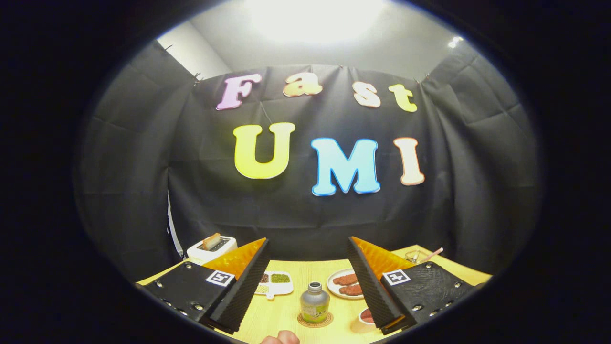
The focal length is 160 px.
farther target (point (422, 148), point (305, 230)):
point (422, 148)
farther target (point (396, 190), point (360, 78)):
point (360, 78)
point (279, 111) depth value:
75 centimetres
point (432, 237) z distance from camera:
69 centimetres
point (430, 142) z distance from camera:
78 centimetres
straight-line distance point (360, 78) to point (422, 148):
68 centimetres
